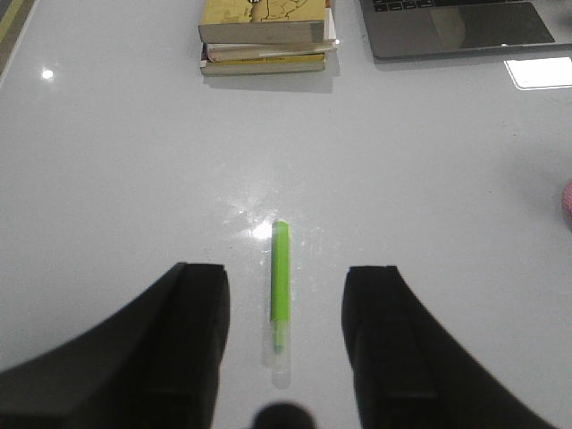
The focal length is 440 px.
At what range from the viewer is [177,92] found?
53.7cm

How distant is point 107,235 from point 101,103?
0.624 ft

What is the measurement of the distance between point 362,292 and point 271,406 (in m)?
0.272

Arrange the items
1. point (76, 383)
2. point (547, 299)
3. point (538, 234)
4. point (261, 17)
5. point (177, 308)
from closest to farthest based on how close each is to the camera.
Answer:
point (76, 383) → point (177, 308) → point (547, 299) → point (538, 234) → point (261, 17)

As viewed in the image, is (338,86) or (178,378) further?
(338,86)

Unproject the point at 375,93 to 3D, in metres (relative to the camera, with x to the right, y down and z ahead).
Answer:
(0.105, -0.120, 0.519)

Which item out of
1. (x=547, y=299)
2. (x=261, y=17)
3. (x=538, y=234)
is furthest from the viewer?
(x=261, y=17)

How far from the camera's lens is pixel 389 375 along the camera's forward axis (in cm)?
7.6

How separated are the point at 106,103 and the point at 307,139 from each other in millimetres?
250

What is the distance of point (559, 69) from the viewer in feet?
1.722

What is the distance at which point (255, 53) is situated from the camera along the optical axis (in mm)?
531

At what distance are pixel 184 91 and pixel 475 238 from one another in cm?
36.6

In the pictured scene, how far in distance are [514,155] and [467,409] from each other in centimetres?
44.7

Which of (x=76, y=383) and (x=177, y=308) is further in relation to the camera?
(x=177, y=308)

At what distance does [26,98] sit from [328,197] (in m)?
0.394

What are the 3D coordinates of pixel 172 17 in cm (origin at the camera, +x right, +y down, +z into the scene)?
(-16.1, -25.0, 62.4)

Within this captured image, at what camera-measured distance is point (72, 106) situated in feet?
1.738

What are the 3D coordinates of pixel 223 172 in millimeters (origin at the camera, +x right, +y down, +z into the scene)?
(-67, -23, 463)

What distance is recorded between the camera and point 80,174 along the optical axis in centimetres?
47.0

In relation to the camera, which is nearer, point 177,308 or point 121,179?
point 177,308

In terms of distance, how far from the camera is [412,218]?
42.0 cm

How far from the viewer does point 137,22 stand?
2.038 ft

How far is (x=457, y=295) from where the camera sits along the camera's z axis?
0.376 metres
